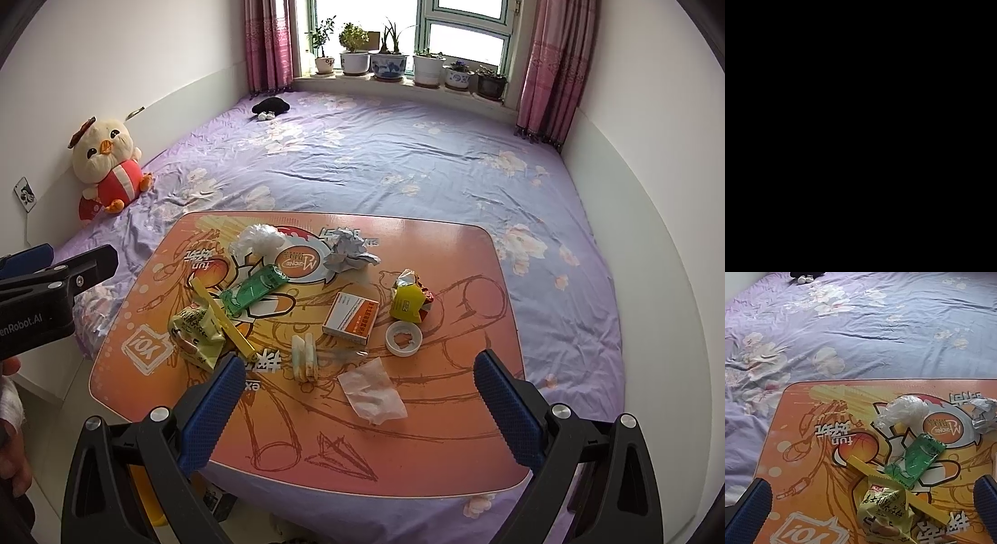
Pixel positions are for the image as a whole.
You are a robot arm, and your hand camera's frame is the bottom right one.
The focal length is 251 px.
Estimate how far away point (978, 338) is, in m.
0.958
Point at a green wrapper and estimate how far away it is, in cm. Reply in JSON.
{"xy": [916, 463], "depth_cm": 32.9}
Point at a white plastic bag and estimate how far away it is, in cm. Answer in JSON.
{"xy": [901, 409], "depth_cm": 35.1}
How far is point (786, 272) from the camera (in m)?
1.512
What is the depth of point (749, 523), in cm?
8.6
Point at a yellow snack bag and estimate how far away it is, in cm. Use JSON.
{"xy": [885, 516], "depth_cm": 25.9}
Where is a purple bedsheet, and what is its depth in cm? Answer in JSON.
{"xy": [916, 324], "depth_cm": 103.0}
